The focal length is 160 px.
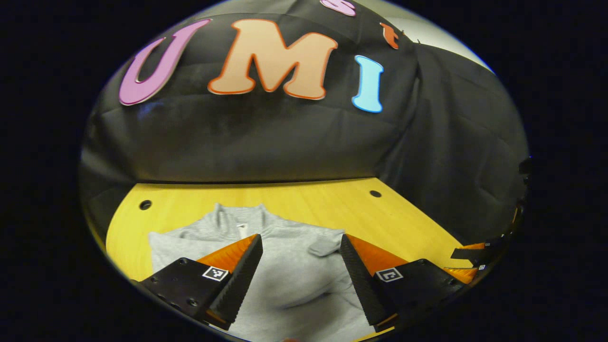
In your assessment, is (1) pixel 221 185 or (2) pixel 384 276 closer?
(2) pixel 384 276

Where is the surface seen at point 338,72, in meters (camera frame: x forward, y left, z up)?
(0.397, -0.117, 0.385)

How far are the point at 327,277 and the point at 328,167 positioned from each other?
17.41 inches

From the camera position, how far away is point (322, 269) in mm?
240

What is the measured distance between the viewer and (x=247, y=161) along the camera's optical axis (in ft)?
1.46

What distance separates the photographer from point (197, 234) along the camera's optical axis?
248 millimetres

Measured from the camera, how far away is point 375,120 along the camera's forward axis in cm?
56.3

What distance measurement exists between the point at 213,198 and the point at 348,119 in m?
0.54

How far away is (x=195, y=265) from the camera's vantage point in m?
0.06

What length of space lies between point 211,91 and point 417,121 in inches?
36.53

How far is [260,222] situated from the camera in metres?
0.32

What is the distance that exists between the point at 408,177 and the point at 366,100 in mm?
513

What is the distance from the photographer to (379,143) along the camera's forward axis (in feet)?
2.08

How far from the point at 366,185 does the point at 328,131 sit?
348mm

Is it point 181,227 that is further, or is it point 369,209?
point 369,209

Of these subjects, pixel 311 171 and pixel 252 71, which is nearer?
pixel 252 71

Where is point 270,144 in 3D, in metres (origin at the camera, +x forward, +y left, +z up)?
(0.449, 0.100, 0.102)

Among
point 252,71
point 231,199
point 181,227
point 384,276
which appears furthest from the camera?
point 231,199

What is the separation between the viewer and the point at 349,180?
67.5 cm

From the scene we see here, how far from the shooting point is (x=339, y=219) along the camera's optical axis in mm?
418

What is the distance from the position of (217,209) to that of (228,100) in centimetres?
32.1

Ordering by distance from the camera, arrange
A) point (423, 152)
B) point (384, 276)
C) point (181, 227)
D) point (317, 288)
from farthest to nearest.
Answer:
point (423, 152), point (181, 227), point (317, 288), point (384, 276)

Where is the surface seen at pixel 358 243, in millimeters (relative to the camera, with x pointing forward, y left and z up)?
(116, -49, -71)
